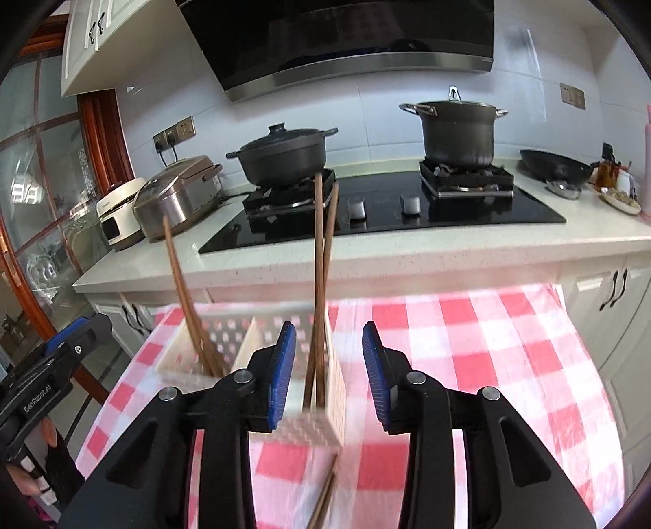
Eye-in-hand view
### Estimate depth: the white lattice utensil holder located at (317, 431). Use a full sentence.
Looking through the camera, the white lattice utensil holder located at (317, 431) is about 19.3 cm away.

### Estimate depth: the surface at (245, 143). Use a full sentence.
Looking through the camera, the surface at (245, 143) is about 86.4 cm away.

### Estimate depth: the black hob located at (387, 212). Use a full sentence.
Looking through the camera, the black hob located at (387, 212) is about 48.2 cm away.

